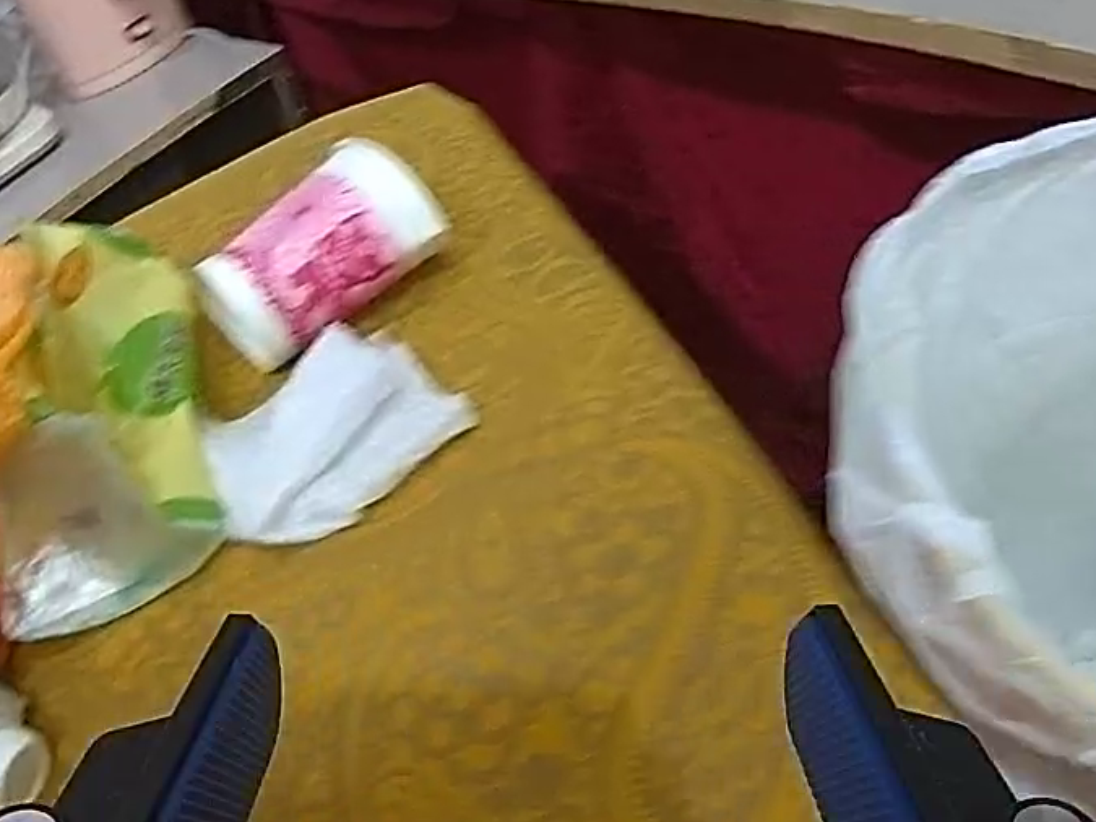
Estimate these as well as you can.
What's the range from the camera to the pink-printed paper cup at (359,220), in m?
approximately 0.376 m
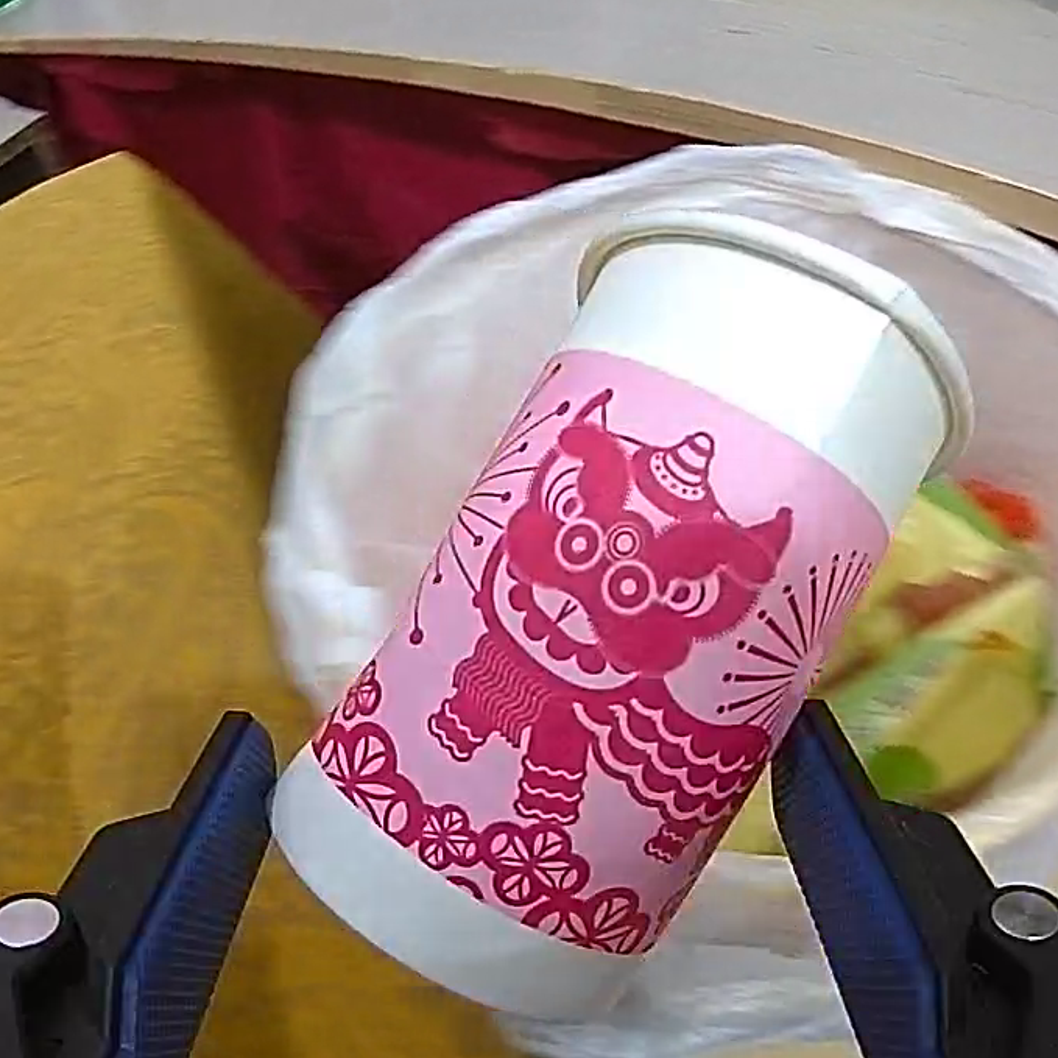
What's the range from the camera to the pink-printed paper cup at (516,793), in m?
approximately 0.090 m
